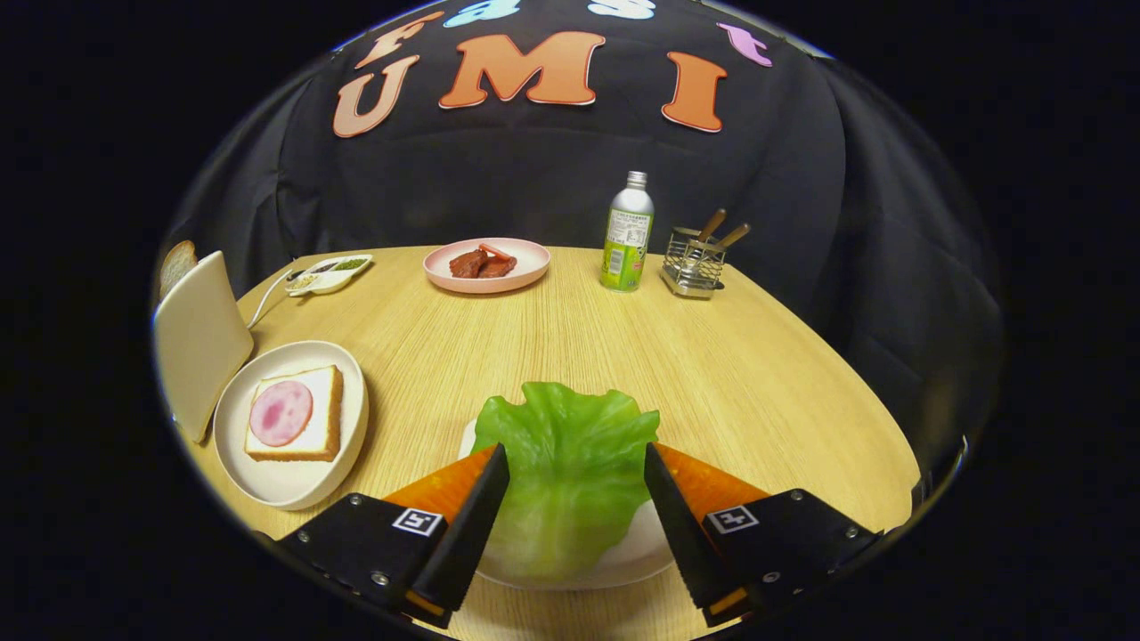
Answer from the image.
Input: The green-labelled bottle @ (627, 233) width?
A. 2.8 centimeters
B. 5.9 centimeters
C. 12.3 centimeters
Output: B
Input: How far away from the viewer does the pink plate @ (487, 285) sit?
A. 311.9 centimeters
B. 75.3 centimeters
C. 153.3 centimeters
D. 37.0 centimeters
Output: D
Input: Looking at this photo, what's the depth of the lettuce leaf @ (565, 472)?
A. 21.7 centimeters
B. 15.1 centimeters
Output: B
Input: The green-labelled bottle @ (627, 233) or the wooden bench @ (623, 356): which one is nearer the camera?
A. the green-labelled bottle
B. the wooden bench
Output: B
